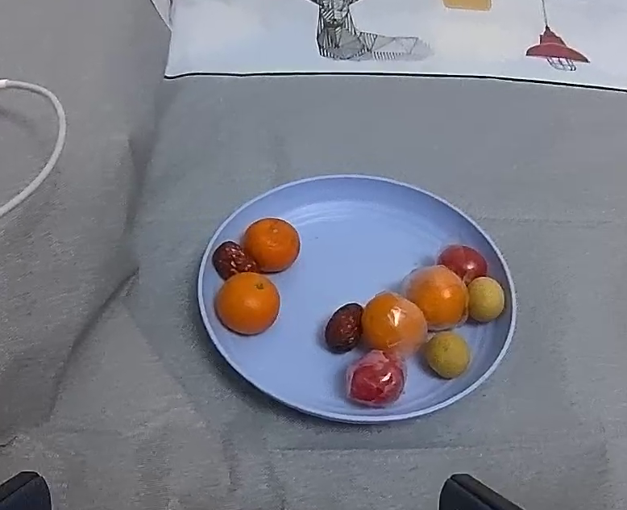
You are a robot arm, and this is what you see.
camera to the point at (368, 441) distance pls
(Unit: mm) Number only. 313
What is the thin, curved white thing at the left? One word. Cable
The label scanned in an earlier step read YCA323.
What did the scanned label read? The scanned label read YCA323.
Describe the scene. A round light-blue plate sits on a grey cloth, holding orange, red, yellow and dark red fruit-like items in two groups. A white cable curves in at the left, and a white surface with printed drawings runs along the top. Two dark gripper tips show at the bottom edge.
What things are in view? There is a light-blue plate with orange fruits, wrinkled dark red fruits, red round items and small yellow balls, plus a grey cloth, a white cable and a white printed surface.
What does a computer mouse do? A computer mouse moves the pointer and lets you click on things on the screen.
